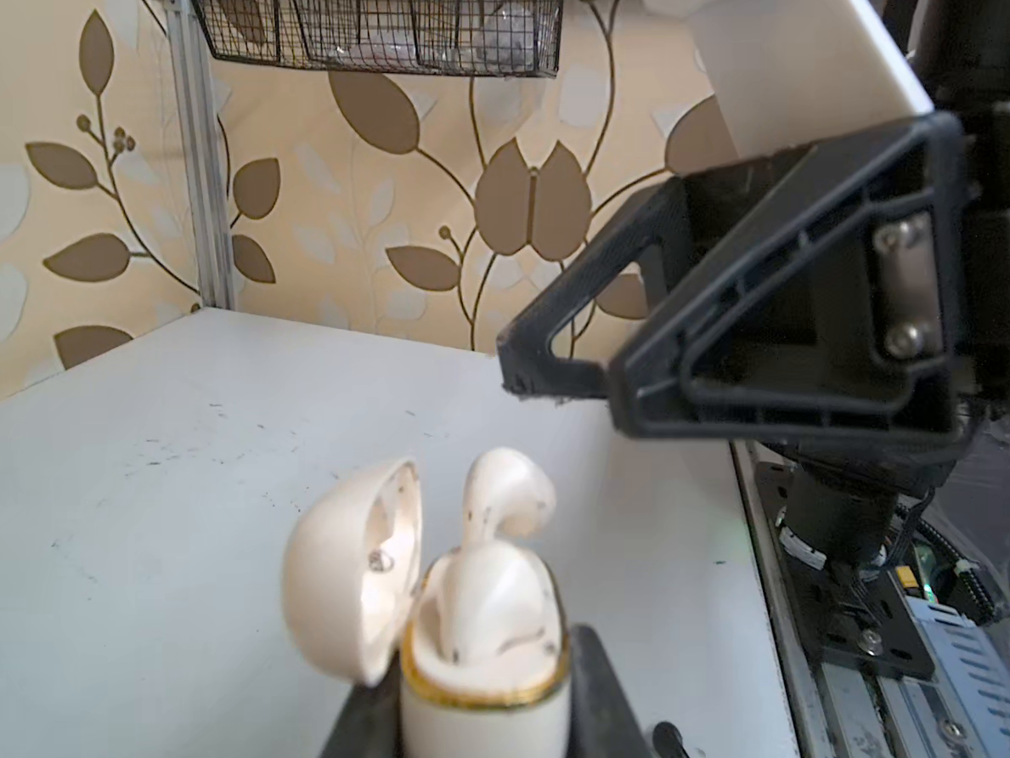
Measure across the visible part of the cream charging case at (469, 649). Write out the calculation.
Actual size: about 3.7 cm
Opposite edges: (314, 665), (567, 640)
Size in the image = sqrt((567 - 314)^2 + (665 - 640)^2) = 254 px
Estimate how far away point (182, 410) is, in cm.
55.5
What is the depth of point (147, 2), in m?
0.694
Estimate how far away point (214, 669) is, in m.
0.312
